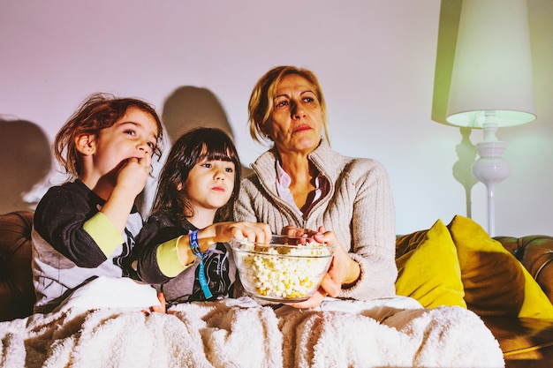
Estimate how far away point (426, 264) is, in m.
1.403
